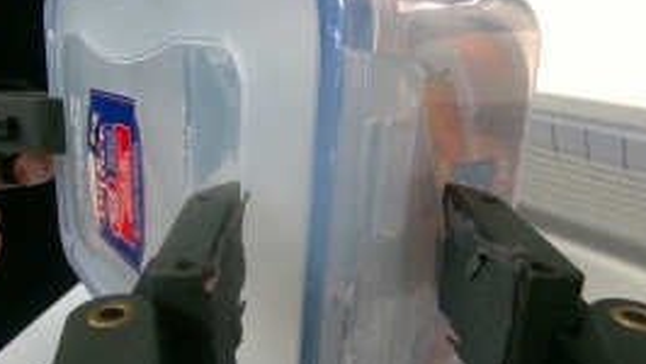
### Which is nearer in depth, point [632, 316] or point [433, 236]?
point [632, 316]

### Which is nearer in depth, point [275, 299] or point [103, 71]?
point [275, 299]

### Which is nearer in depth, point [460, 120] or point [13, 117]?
point [460, 120]

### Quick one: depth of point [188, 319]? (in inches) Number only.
2.9

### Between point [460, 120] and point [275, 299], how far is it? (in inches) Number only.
2.1

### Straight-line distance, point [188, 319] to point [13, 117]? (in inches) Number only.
7.0

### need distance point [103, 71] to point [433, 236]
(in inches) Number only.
5.7

